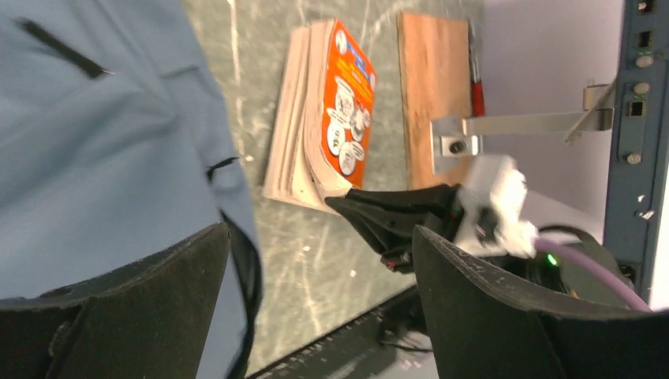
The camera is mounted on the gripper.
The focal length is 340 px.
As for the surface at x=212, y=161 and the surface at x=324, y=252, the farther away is the surface at x=324, y=252.
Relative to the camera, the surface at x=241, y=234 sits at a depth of 0.28 m.
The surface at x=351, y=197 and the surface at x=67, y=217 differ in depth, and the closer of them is the surface at x=67, y=217.
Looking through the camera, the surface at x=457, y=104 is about 0.66 m away.
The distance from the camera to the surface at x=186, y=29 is 0.28 m.
